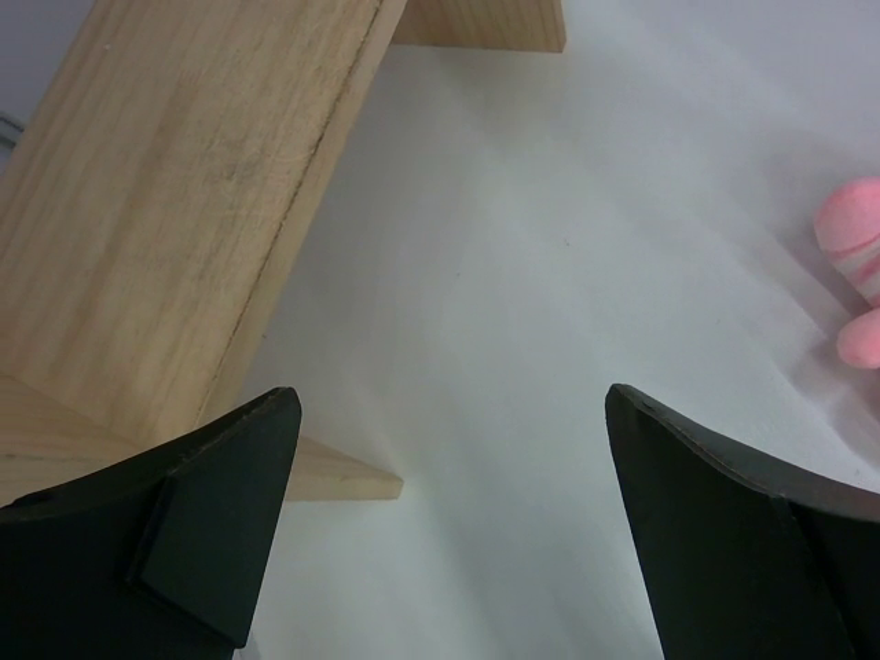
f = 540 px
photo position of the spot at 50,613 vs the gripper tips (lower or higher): lower
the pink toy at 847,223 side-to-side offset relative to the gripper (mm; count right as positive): 213
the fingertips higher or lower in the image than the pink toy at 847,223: lower
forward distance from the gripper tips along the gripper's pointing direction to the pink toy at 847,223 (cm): 14.9
